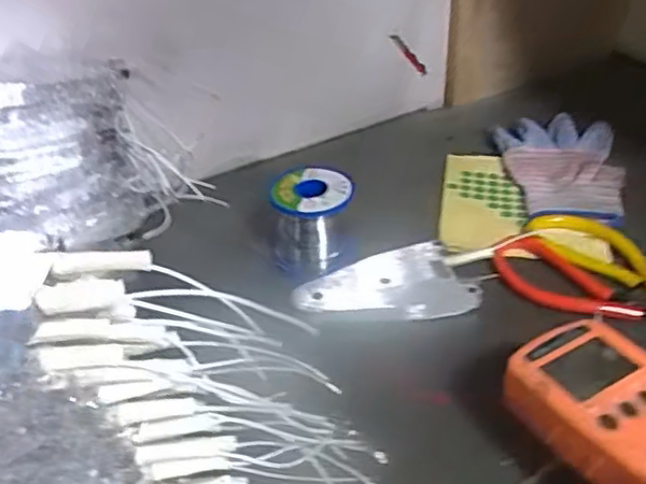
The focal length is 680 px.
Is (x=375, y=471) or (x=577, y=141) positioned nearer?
(x=375, y=471)

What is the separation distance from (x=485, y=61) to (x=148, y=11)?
0.371m

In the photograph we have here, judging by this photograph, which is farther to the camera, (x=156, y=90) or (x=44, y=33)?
(x=156, y=90)

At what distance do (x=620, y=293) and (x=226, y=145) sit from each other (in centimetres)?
37.0

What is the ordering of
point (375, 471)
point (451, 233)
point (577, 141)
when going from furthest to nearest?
point (577, 141) → point (451, 233) → point (375, 471)

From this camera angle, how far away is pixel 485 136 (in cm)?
70.2

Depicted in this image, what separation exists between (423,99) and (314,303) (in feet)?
1.184

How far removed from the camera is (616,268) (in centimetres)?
50.6

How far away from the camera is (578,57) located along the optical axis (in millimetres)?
768

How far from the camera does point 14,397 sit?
0.877ft

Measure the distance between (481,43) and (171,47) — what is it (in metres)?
0.336

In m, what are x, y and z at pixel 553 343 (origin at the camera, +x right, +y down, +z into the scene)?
(0.124, 0.055, 0.366)

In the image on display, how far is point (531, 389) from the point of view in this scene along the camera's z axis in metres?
0.346

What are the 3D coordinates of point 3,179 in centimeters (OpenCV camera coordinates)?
(-21.8, -4.3, 46.3)

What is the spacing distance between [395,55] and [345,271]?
0.302 metres

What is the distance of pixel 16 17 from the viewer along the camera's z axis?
0.493m

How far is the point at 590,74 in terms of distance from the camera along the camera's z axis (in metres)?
0.802

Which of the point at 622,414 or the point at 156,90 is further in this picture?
the point at 156,90

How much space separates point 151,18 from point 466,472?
418mm

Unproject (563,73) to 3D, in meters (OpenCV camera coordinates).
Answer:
(0.282, -0.198, 0.796)

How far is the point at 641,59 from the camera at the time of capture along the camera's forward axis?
79.6 centimetres

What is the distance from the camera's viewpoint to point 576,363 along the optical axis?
0.354 meters

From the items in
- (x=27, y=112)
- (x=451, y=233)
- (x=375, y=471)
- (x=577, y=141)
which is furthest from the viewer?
(x=577, y=141)
